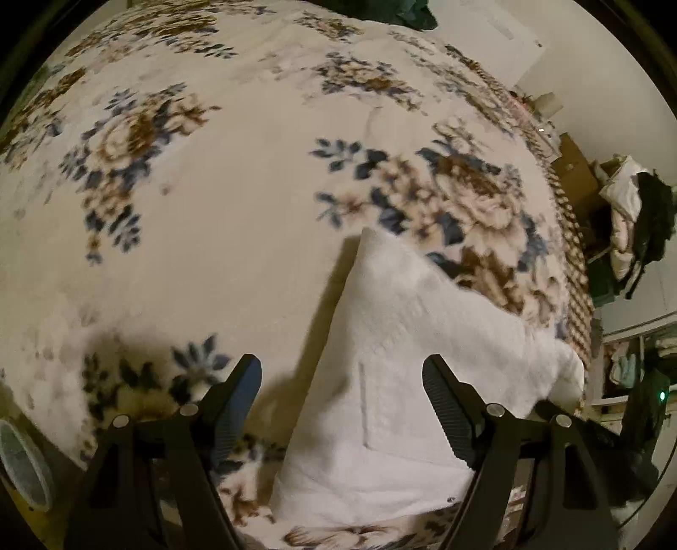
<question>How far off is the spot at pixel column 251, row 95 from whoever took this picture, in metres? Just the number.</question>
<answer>0.238</answer>
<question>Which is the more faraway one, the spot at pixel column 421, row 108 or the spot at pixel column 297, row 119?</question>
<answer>spot at pixel column 421, row 108</answer>
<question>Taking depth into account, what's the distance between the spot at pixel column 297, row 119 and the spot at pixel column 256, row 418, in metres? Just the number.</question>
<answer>0.302</answer>
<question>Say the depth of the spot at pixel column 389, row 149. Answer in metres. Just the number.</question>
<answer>0.278</answer>
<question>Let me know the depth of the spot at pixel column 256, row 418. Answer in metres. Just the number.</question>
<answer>0.161</answer>
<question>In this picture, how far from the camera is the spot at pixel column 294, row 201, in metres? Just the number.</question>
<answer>0.215</answer>
